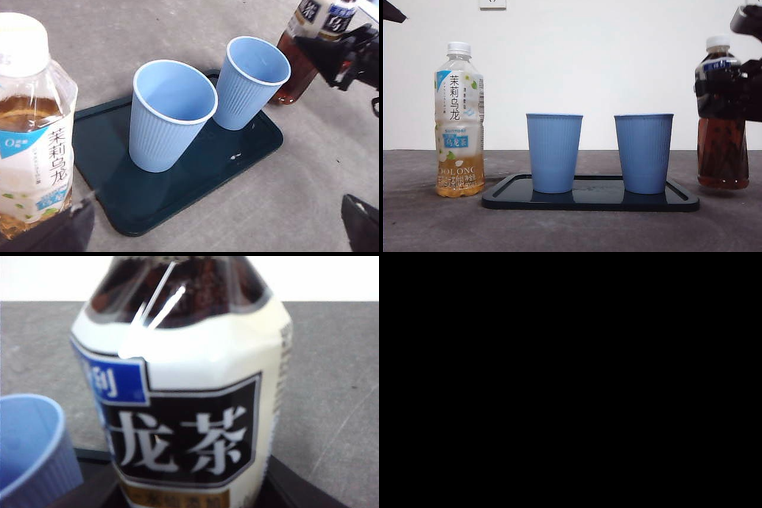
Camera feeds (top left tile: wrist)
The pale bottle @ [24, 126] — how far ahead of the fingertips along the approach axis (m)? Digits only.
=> 0.063
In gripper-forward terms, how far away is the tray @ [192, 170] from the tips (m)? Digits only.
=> 0.246
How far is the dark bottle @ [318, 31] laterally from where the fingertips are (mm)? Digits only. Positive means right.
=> 123
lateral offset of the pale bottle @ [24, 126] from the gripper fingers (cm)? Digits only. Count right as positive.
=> -10.5
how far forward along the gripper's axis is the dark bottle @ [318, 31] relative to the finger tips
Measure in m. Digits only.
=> 0.330
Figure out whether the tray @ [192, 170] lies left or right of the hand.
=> left
